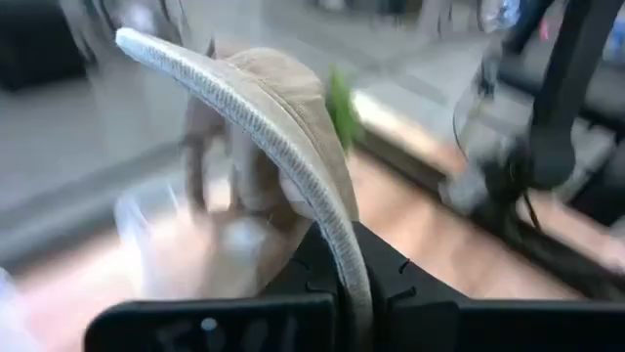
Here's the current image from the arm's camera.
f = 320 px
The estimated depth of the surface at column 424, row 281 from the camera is 0.065 metres.
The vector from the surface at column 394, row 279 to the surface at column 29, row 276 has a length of 0.537 metres.
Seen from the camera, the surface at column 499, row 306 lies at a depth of 0.036 metres.
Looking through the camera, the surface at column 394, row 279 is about 0.066 metres away.
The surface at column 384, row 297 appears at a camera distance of 0.063 metres.
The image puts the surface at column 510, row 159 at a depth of 0.469 metres.
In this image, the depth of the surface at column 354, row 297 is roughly 0.070 metres.
